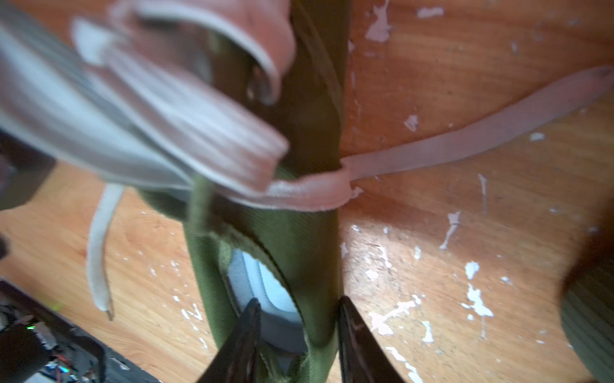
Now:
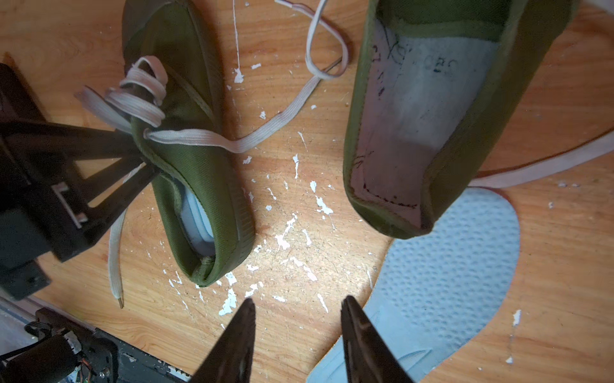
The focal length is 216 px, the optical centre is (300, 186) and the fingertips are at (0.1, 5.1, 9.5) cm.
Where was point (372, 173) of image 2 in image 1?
out of view
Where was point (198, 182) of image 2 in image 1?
[298, 265]
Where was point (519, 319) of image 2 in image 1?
out of view
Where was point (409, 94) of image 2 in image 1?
out of view
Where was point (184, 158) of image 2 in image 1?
[282, 226]
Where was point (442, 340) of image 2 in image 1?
out of view
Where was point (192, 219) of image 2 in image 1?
[246, 277]
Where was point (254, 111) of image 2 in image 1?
[394, 109]
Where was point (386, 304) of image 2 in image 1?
out of view
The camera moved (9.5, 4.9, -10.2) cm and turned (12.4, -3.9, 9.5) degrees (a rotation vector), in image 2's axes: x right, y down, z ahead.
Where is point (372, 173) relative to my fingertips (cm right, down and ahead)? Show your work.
Same point in image 1: out of view, so can't triangulate
Depth by eye ≈ 16.8 cm
Right of the camera = (x − centre x) × depth ÷ focal length = (372 − 300) × 16.8 ÷ 216 = 5.6 cm
Down from the camera = (y − centre y) × depth ÷ focal length = (173 − 186) × 16.8 ÷ 216 = -1.0 cm
Offset = (right, down, depth) − fingertips = (5.6, -1.0, 16.8) − (0.1, 5.1, 9.5) = (5.5, -6.1, 7.3) cm
Would the fingertips close on that exact spot? no
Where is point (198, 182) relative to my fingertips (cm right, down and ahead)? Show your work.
Same point in image 1: (298, 265)
Lens distortion: small
With the camera's turn undone = (298, 265) rotated by (-12.4, 3.9, -9.5) degrees = (332, 322)
Shift in y = 322 − 182 = 140 px
Pixels from centre = 322 − 186 = 136 px
Depth = (focal length × move down − pixels from centre × move ahead) ÷ shift = (216 × 4.9 − 136 × (-10.2)) ÷ 140 = (1058.4 − (-1387.2)) ÷ 140 = 2445.6 ÷ 140 = 17.5 cm
Right of the camera = (x − centre x) × depth ÷ focal length = (198 − 300) × 17.5 ÷ 216 = -8.3 cm
Down from the camera = (y − centre y) × depth ÷ focal length = (182 − 186) × 17.5 ÷ 216 = -0.3 cm
Offset = (right, down, depth) − fingertips = (-8.3, -0.3, 17.5) − (0.1, 5.1, 9.5) = (-8.4, -5.4, 8.0) cm
Would the fingertips close on that exact spot? no
